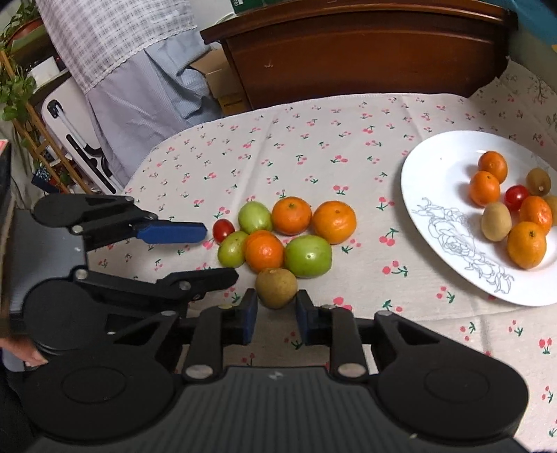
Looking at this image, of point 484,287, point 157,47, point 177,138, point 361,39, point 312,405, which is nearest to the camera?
point 312,405

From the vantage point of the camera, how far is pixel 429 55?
253mm

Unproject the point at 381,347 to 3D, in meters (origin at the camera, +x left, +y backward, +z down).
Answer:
(-0.036, -0.076, 0.038)

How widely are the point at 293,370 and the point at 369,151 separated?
245mm

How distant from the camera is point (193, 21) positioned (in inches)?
20.09

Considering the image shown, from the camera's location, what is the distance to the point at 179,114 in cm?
54.9

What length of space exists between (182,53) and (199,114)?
6.87 inches

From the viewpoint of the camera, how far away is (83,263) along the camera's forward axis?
11.7 centimetres

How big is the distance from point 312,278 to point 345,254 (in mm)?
30

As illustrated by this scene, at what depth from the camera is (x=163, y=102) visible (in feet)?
1.70

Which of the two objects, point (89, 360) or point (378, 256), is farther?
point (378, 256)

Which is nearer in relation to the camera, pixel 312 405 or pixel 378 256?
pixel 312 405

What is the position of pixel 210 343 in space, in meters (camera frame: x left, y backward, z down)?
(0.019, -0.071, 0.032)

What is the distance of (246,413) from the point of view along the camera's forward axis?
43mm

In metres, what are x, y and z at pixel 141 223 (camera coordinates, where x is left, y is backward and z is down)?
(0.096, -0.171, -0.008)

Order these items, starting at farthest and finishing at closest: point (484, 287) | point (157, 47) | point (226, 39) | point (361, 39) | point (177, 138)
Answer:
point (157, 47) > point (177, 138) > point (226, 39) > point (361, 39) > point (484, 287)

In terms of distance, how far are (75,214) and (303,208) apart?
0.558 feet

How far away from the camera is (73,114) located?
562mm

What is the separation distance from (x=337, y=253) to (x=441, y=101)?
287 millimetres

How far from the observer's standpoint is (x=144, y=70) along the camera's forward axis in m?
0.46

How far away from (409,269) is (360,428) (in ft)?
0.48

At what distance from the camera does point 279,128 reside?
0.32 metres

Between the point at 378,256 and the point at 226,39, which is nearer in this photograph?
the point at 378,256
